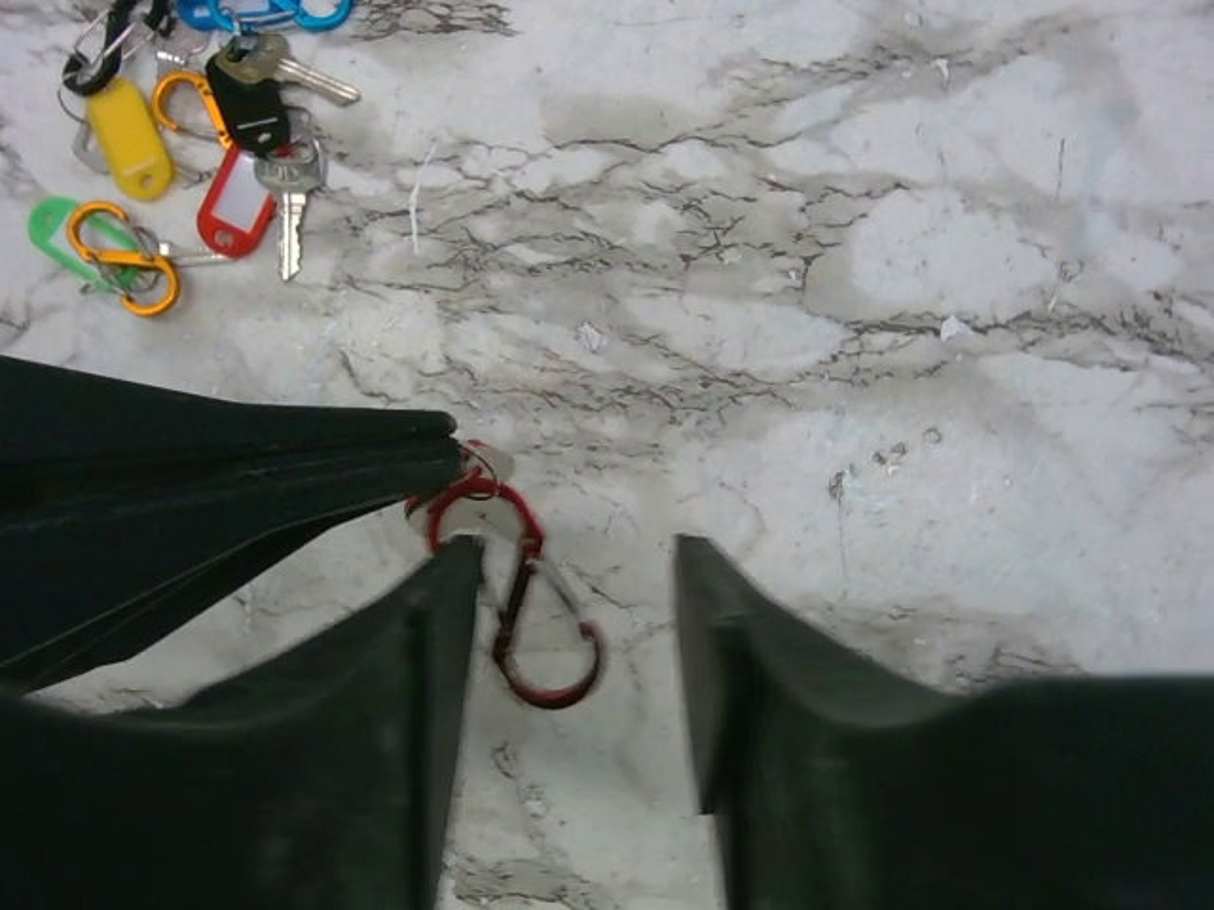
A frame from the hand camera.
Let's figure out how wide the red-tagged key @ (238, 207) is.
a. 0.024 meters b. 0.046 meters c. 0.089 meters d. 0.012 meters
a
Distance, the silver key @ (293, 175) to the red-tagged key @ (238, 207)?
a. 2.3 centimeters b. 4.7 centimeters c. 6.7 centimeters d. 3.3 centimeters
a
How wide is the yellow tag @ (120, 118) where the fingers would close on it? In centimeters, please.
2.2 centimeters
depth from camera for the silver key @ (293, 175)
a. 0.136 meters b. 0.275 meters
b
